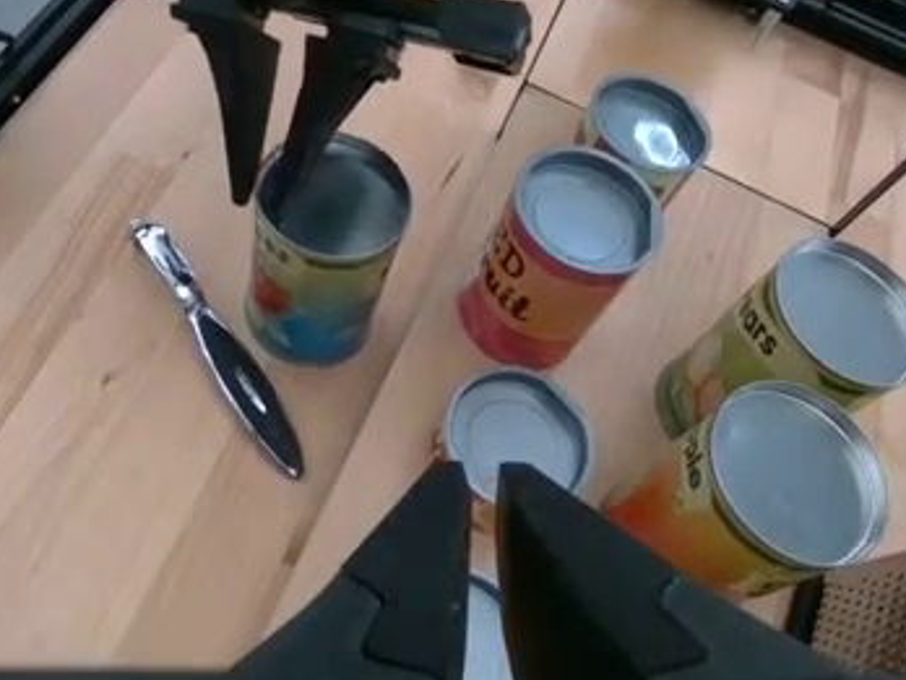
Operator: Horizontal and vertical move so the jaws point at the silver-topped can at <646, 123>? Answer in a sentence.
Robot: To aim the arm at the silver-topped can at <646, 123>, jog it 0.113 m to the right and 0.023 m up.
Operator: Compute the depth of the silver-topped can at <646, 123> in camera coordinates. Answer in a sentence.
Robot: From where the picture was taken, the silver-topped can at <646, 123> is about 0.420 m away.
